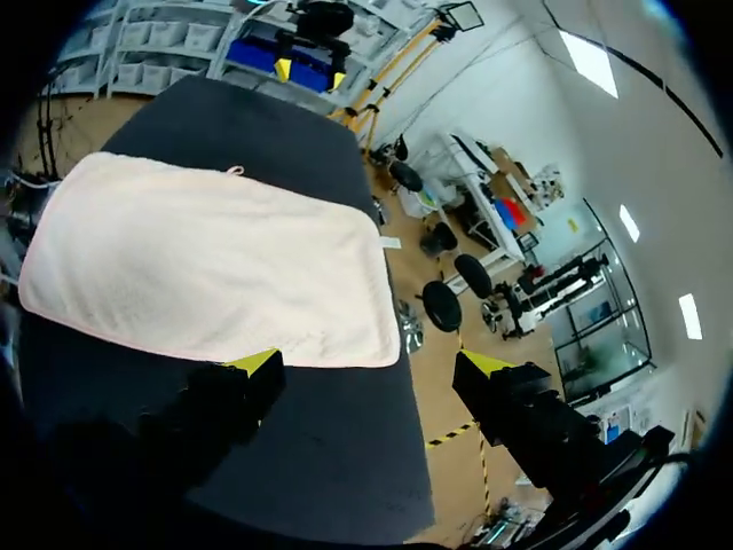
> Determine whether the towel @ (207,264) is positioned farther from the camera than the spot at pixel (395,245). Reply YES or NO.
NO
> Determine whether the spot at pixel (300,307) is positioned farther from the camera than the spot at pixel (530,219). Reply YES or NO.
NO
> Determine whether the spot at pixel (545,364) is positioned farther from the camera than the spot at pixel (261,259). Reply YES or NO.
YES
